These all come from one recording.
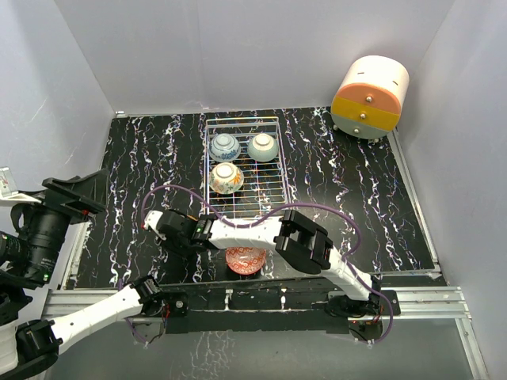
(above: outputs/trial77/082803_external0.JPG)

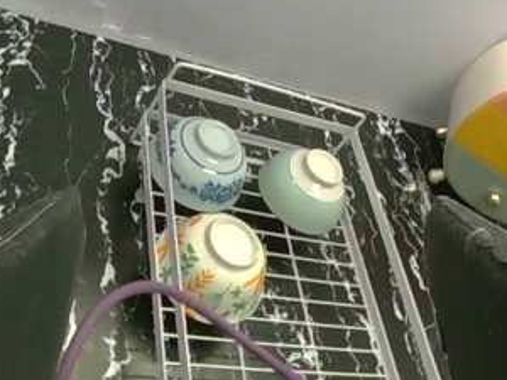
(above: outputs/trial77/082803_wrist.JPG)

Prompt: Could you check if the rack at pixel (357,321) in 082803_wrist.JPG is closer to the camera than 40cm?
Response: no

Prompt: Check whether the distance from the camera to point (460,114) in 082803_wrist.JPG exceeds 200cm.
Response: no

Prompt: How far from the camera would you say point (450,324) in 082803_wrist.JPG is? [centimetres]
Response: 13.1cm

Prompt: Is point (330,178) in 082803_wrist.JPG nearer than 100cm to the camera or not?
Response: yes

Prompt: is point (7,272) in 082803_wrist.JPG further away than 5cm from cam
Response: yes

